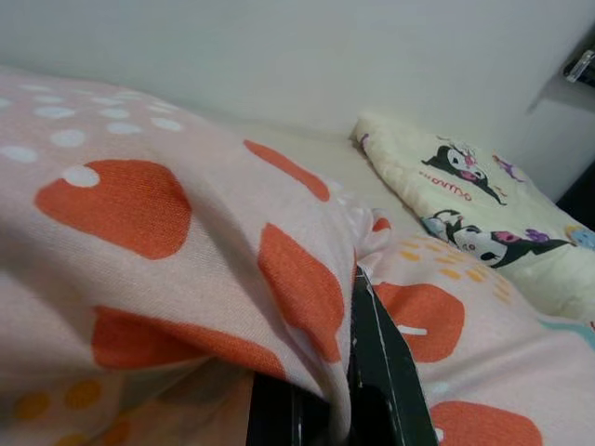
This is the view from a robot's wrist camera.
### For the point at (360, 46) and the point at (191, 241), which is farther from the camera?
The point at (360, 46).

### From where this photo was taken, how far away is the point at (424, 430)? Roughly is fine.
Approximately 6 centimeters.

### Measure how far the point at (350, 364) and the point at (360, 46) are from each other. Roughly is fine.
Approximately 90 centimeters.

